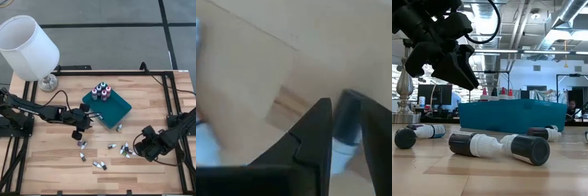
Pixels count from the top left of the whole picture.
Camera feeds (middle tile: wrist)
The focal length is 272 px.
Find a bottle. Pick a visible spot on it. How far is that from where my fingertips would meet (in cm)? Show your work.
Where the fingertips would meet: at (346, 107), depth ≈ 10.9 cm
Bottle: at (344, 128), depth ≈ 13.6 cm
Ahead = object depth − fingertip depth = 13.6 − 10.9 = 2.7 cm
Right of the fingertips ≈ 0.2 cm
Down from the fingertips ≈ 1.5 cm
Total distance = √(ahead² + right² + down²) = √(2.7² + 0.2² + 1.5²) = 3.1 cm
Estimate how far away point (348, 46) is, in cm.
14.7
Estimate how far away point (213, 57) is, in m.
0.158
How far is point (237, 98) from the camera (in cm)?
15.6
